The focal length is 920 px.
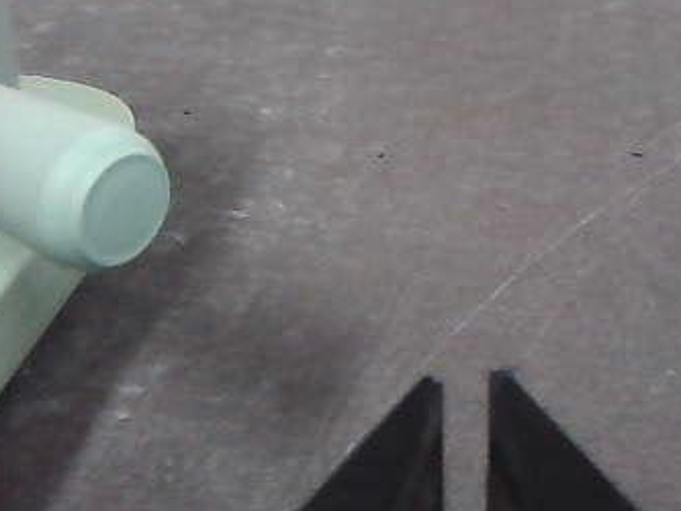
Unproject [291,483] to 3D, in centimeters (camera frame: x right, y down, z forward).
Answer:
(-1.4, 6.6, 28.0)

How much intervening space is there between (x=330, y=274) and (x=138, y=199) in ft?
0.540

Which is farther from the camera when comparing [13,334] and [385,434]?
[13,334]

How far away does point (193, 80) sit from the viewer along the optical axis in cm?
50.1

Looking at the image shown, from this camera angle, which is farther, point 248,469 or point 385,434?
point 248,469

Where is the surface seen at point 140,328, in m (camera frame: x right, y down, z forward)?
(-0.069, 0.025, 0.338)

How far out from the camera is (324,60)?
0.527m

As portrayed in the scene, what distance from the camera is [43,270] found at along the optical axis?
28.6 centimetres

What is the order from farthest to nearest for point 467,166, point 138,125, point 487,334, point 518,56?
point 518,56, point 138,125, point 467,166, point 487,334

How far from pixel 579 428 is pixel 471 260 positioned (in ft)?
0.312

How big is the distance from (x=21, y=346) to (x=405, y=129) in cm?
23.3

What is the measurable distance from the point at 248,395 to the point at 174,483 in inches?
1.53

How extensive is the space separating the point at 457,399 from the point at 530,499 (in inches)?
8.66

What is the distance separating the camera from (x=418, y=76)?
511mm

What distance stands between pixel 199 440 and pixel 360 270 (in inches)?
3.87

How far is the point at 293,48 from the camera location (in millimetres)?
540

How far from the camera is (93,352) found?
1.072 feet

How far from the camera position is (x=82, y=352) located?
327 millimetres

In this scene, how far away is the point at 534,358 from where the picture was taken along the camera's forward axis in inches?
12.64

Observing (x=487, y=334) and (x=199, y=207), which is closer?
(x=487, y=334)

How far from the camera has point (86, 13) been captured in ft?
1.882

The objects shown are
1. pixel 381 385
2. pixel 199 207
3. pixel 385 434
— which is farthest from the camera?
pixel 199 207

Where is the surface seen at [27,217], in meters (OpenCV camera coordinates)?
(-0.063, -0.008, 0.197)
